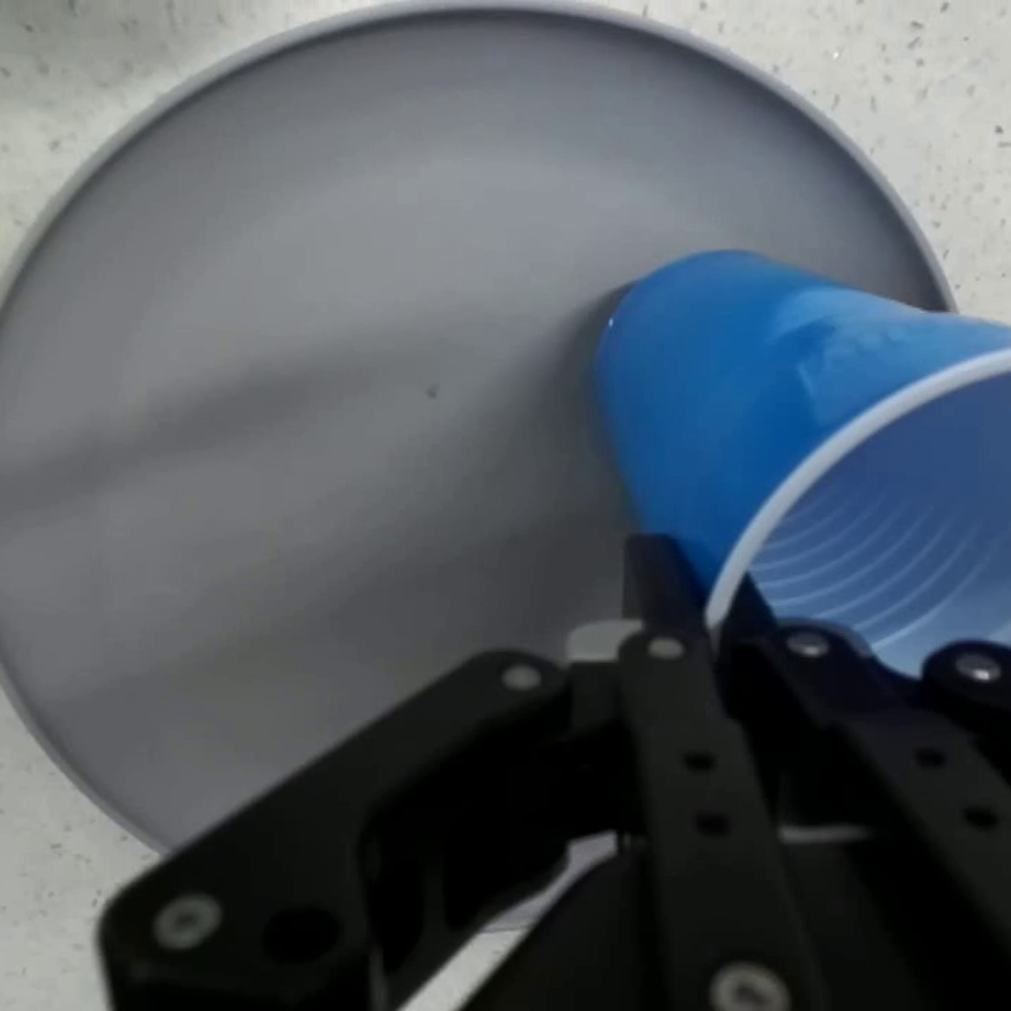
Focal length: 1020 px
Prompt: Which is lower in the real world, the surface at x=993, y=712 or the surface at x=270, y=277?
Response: the surface at x=270, y=277

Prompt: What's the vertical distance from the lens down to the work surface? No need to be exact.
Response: 26 cm

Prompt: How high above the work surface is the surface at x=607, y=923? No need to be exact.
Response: 19 cm

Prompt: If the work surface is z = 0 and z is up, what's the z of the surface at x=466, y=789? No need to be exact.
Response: 17 cm

